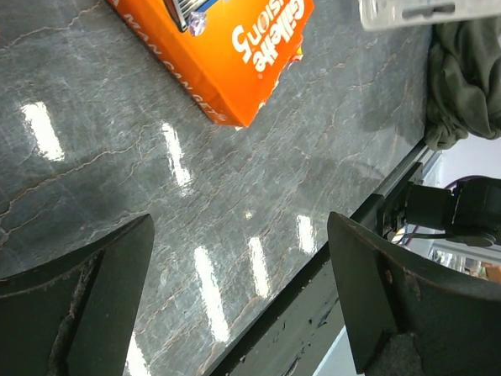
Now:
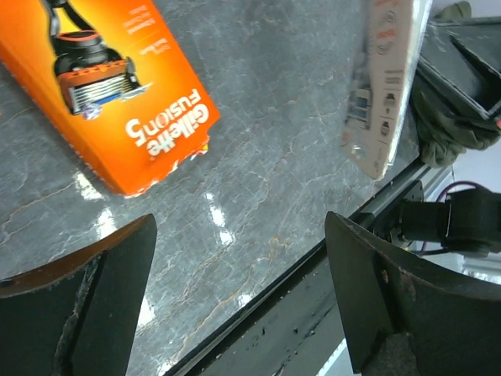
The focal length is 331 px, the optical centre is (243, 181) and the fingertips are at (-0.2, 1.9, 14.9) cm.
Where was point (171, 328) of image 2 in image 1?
[202, 335]
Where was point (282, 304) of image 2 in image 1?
[302, 294]
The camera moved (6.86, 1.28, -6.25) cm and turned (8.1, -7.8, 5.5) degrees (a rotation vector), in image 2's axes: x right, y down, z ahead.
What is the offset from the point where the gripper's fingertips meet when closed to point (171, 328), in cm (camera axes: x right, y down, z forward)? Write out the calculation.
Same point in image 1: (202, 335)
Lens distortion: small
With the camera's turn undone = (202, 335) rotated by (-8.1, 7.8, -5.5) degrees = (264, 397)
Shift in x = 264 - 171 = 93 px
Pixels from centre = 264 - 243 = 21 px
Depth = (focal length * move right - pixels from centre * move ahead) / shift = (331 * 6.86 - 21 * (-6.25)) / 93 = (2270.66 - (-131.25)) / 93 = 2401.91 / 93 = 25.8 cm
Right of the camera = (x - centre x) * depth / focal length = (171 - 243) * 25.8 / 331 = -5.6 cm
Down from the camera = (y - centre y) * depth / focal length = (328 - 181) * 25.8 / 331 = 11.5 cm
Offset = (right, down, depth) - fingertips = (-5.6, 11.5, 25.8) - (-0.2, 1.9, 14.9) = (-5.4, 9.6, 10.9) cm
Is that point where the fingertips would close? no
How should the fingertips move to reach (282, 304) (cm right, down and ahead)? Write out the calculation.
Same point in image 1: (302, 294)
Lens distortion: small
With the camera's turn undone = (302, 294) rotated by (-8.1, 7.8, -5.5) degrees = (369, 346)
Shift in x = 369 - 282 = 87 px
Pixels from centre = 369 - 243 = 126 px
Depth = (focal length * move right - pixels from centre * move ahead) / shift = (331 * 6.86 - 126 * (-6.25)) / 87 = (2270.66 - (-787.5)) / 87 = 3058.16 / 87 = 35.2 cm
Right of the camera = (x - centre x) * depth / focal length = (282 - 243) * 35.2 / 331 = 4.1 cm
Down from the camera = (y - centre y) * depth / focal length = (304 - 181) * 35.2 / 331 = 13.1 cm
Offset = (right, down, depth) - fingertips = (4.1, 13.1, 35.2) - (-0.2, 1.9, 14.9) = (4.3, 11.2, 20.3) cm
Is that point where the fingertips would close? no
